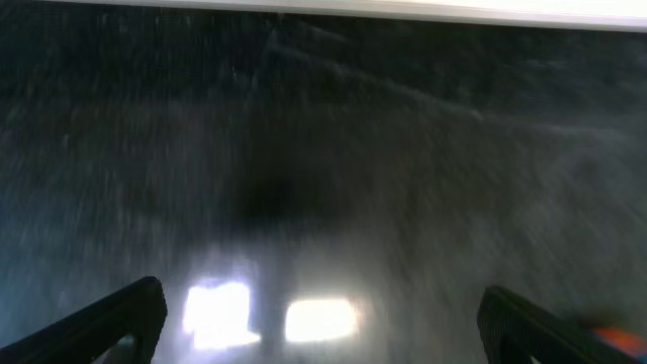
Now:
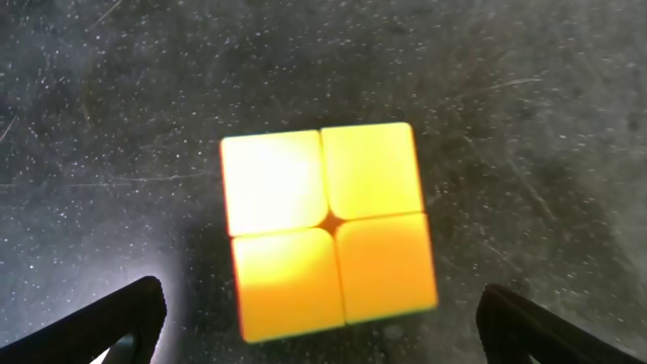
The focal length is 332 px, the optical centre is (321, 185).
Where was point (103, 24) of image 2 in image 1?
[493, 252]
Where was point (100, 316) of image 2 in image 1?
on the gripper
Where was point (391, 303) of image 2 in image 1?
out of view
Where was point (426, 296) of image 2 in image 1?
out of view
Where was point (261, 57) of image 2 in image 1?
[569, 269]
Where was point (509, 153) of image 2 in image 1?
out of view
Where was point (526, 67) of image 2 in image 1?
out of view
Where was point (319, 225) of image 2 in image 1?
out of view
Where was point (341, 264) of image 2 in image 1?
out of view
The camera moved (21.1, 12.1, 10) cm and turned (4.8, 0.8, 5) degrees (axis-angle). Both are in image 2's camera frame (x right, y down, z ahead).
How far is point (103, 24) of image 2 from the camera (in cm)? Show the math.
Same point in image 1: (493, 252)
Lens distortion: small
With the camera's turn undone = (493, 252) rotated by (-4.8, -0.8, -5) degrees = (497, 265)
Parallax in x = 497 - 103 = 394 px
Pixels from centre = 497 - 321 = 176 px
Depth = (focal length * move right - pixels from centre * move ahead) / parallax = (332 * 21.1 - 176 * 10) / 394 = (7005.2 - 1760) / 394 = 5245.2 / 394 = 13.3 cm
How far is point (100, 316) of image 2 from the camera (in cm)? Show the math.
Same point in image 1: it moves with the camera, so can't triangulate
Estimated depth ≈ 7.3 cm
